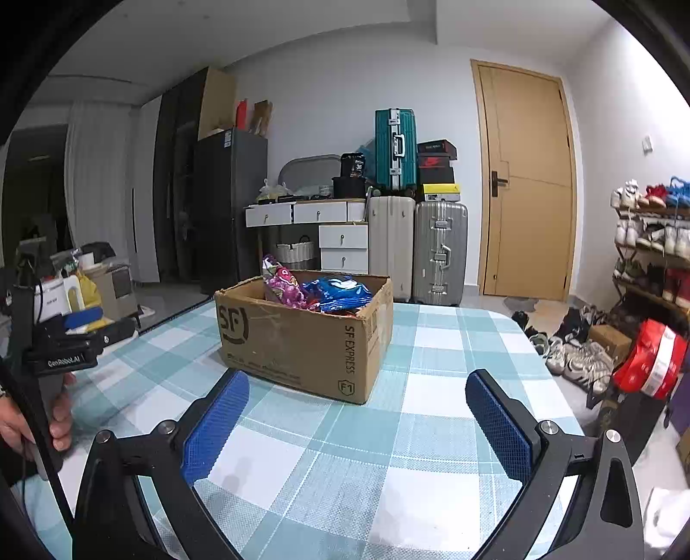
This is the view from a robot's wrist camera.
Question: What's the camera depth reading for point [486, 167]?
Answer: 2.06 meters

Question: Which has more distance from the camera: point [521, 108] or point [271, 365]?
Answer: point [521, 108]

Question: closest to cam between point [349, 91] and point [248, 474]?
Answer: point [248, 474]

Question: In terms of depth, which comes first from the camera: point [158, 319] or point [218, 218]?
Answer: point [158, 319]

